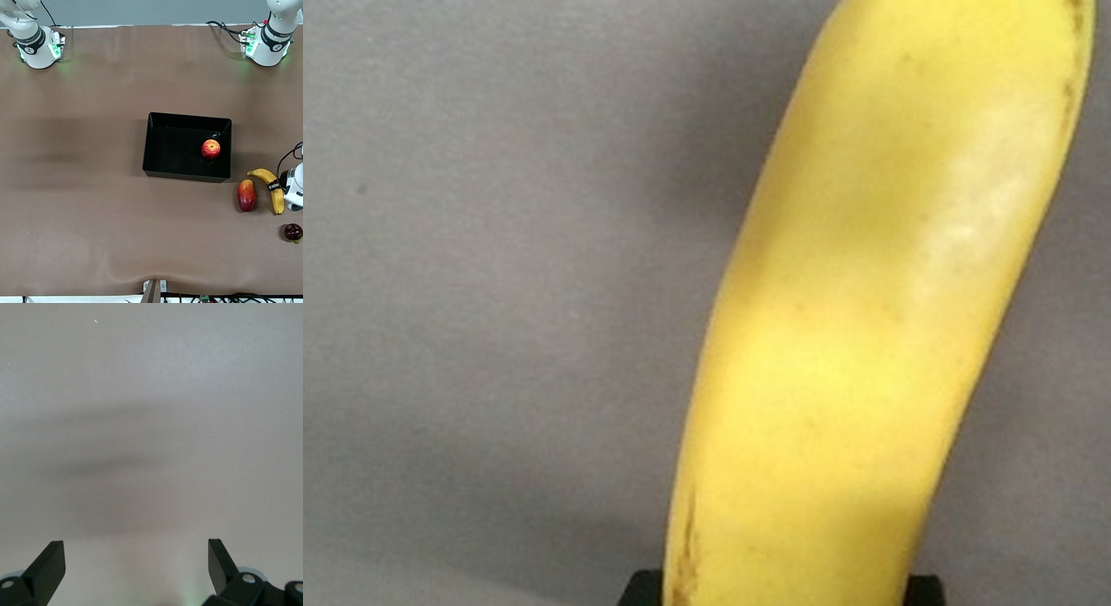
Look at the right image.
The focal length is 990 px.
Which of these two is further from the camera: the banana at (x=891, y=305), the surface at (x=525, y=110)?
surface at (x=525, y=110)

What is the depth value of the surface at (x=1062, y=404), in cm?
15.6

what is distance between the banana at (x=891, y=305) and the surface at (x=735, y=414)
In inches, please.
1.0

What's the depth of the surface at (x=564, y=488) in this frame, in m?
0.174

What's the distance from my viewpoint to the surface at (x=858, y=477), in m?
0.127

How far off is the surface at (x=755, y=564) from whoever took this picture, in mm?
132

